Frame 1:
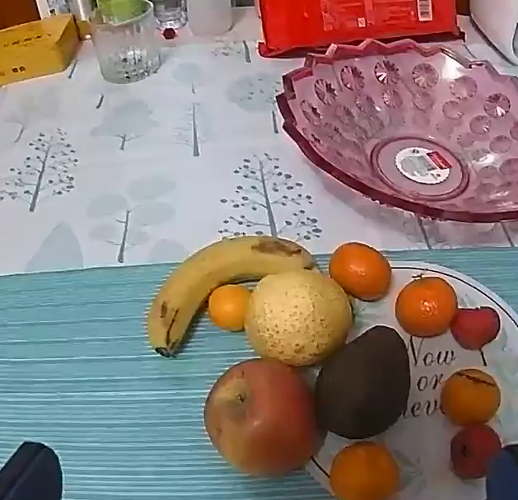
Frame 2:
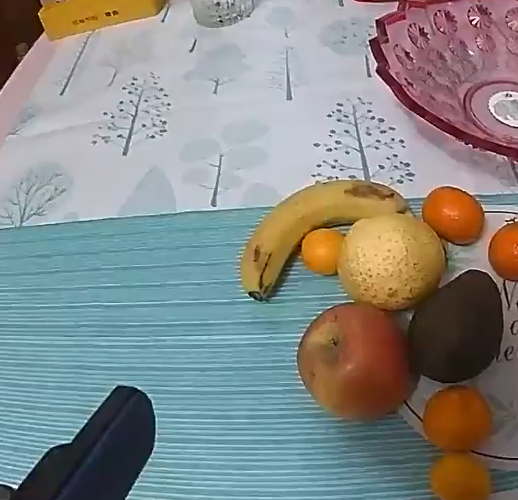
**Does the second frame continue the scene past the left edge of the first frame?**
yes

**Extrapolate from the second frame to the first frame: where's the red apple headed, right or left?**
left

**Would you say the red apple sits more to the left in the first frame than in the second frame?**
yes

